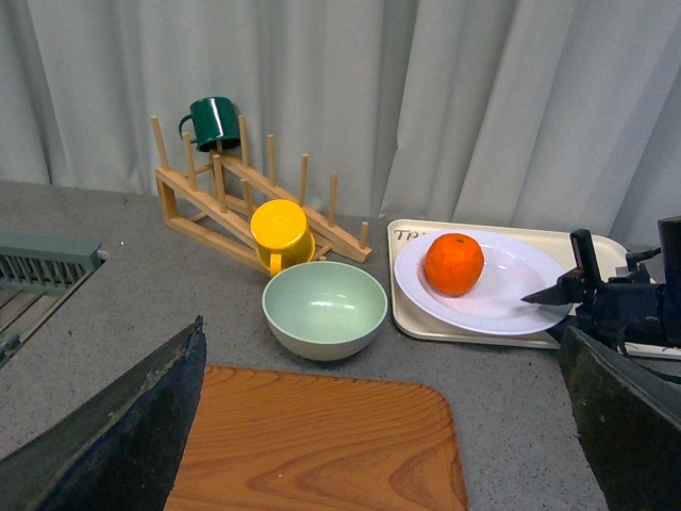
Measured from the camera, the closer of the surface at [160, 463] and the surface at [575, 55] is the surface at [160, 463].
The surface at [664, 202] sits 70 centimeters from the camera.
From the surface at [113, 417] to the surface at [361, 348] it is 39 centimeters.
